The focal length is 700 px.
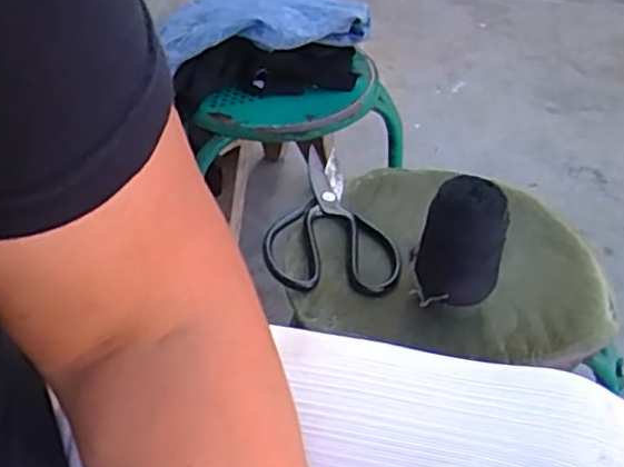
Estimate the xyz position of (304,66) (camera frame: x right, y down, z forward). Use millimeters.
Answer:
(-9, -203, 847)

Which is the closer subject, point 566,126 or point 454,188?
point 454,188

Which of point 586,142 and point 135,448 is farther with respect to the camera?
point 586,142

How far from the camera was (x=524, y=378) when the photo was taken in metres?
0.29

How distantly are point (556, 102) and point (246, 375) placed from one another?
120.7 cm

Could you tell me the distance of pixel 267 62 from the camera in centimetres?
81.4

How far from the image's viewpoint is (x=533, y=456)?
0.26m

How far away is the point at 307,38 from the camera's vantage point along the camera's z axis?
0.82 meters

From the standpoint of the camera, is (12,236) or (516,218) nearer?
(12,236)

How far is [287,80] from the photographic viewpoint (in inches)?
33.10

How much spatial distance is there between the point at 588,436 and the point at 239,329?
0.449 ft

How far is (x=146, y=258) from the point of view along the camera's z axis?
0.20 m

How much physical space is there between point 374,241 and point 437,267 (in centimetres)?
10.5

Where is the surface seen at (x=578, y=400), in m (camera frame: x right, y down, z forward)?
(0.106, 0.066, 0.274)

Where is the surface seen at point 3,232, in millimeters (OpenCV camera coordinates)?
(-72, 0, 166)

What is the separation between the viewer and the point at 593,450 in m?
0.25

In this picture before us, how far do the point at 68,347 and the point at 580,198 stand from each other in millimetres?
996

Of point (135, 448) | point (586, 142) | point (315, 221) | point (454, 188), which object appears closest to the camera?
point (135, 448)

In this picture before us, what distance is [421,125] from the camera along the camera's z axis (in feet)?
4.07

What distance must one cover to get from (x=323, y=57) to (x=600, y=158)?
0.58m

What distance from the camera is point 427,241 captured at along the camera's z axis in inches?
21.57

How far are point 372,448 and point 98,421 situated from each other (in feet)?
0.34

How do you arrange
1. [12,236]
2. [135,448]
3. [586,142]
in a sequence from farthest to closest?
[586,142]
[135,448]
[12,236]
